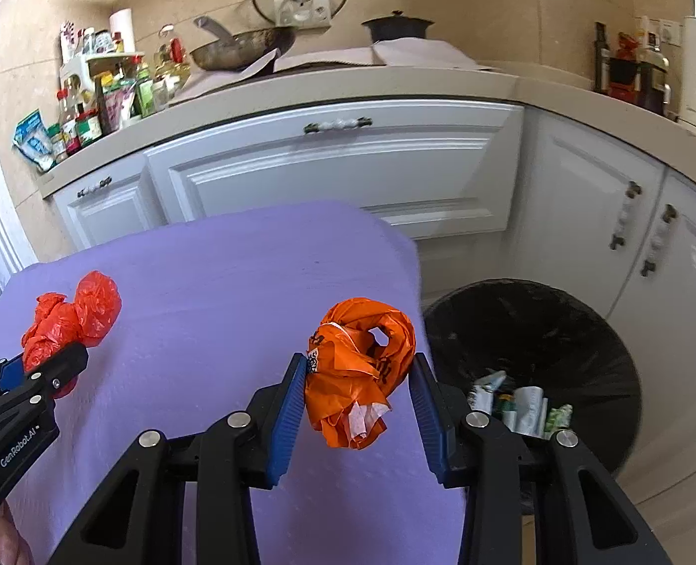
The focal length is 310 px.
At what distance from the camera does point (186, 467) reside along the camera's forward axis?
0.061 m

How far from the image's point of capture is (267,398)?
88 mm

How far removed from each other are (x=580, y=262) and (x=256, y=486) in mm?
612

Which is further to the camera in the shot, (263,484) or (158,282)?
(158,282)

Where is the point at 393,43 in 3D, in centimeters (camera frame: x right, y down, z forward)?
(10.5, -58.5, 57.6)

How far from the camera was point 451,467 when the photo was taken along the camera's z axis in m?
0.062

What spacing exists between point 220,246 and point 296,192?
28.1 centimetres

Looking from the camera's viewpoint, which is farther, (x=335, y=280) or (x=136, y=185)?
(x=136, y=185)

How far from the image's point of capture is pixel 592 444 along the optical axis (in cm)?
20.2

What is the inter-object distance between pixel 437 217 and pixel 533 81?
1.220 ft

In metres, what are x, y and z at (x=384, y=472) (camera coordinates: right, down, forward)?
(0.017, 0.094, 0.130)

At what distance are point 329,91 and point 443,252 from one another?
474 mm

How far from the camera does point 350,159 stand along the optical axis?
53.8cm

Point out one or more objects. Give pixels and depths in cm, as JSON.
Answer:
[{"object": "black bag", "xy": [534, 343], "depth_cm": 35.1}, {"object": "orange bag", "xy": [359, 363], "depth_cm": 10.5}]

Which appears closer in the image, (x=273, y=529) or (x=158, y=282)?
(x=273, y=529)

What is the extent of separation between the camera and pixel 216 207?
1.850 ft

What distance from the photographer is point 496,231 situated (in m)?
0.711

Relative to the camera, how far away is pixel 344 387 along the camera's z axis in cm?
10.4
